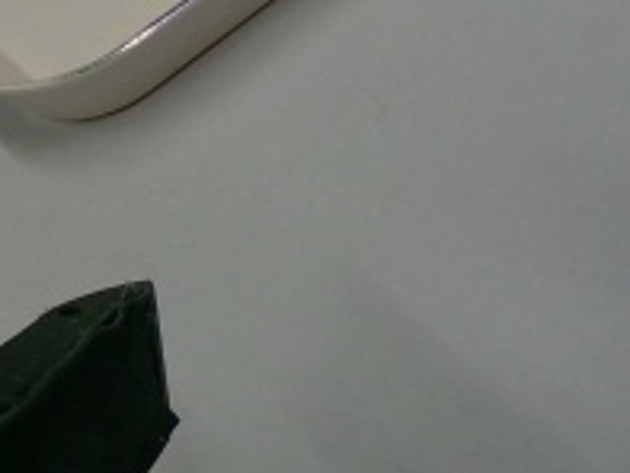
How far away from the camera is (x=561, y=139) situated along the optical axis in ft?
0.464

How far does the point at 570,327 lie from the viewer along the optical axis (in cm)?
11.8

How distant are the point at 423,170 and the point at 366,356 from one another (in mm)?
43

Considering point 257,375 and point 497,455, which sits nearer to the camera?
point 497,455

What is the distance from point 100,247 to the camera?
0.529ft

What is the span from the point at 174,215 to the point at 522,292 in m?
0.079

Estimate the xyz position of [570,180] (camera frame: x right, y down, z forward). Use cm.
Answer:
(5.2, -1.1, 13.5)

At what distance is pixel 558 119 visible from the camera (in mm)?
144

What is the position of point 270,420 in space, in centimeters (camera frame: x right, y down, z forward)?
(-0.7, 3.3, 12.6)

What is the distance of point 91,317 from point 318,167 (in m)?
0.083

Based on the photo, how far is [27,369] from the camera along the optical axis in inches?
2.82

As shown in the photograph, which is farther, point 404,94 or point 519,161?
point 404,94

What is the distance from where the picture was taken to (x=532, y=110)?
0.486ft

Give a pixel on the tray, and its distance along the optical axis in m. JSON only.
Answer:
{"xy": [158, 30], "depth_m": 0.171}

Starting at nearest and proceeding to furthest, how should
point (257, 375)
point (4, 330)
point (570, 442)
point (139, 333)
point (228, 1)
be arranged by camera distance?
1. point (139, 333)
2. point (570, 442)
3. point (257, 375)
4. point (4, 330)
5. point (228, 1)

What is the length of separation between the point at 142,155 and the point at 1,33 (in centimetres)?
7.4

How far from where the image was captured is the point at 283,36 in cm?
18.6

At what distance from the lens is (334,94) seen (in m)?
0.168
